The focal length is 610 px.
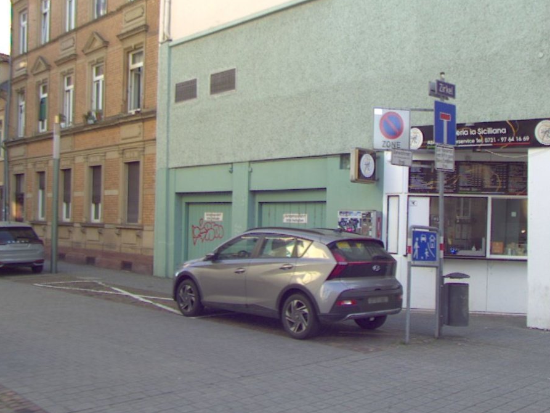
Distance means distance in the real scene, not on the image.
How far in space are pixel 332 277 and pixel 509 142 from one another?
4.20 meters

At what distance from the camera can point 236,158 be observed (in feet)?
49.6

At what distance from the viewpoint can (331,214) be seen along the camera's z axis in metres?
13.0

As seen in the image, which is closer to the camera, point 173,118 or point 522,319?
point 522,319

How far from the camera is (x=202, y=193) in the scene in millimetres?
16557

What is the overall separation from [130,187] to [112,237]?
1720 millimetres

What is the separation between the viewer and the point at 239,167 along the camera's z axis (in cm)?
1514

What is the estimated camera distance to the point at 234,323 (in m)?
9.28

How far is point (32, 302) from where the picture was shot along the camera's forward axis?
11408 mm

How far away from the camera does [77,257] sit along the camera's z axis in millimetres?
21048

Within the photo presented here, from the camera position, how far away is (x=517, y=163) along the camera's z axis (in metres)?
11.3

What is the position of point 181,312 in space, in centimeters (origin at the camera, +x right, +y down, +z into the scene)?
(-161, 174, 1035)

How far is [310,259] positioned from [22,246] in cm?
1134

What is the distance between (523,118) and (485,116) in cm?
72

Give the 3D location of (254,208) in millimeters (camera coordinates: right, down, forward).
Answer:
(-522, 64, 14960)

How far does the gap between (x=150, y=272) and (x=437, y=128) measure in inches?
438

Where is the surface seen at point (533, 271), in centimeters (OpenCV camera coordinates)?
(416, 102, 991)

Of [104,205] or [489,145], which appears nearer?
[489,145]

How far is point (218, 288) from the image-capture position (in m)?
9.61

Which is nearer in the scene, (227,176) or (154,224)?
(227,176)

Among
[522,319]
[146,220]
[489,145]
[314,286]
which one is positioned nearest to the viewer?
[314,286]

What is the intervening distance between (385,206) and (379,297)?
3835 mm

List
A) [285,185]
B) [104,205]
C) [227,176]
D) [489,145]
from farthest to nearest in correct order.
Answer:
[104,205]
[227,176]
[285,185]
[489,145]
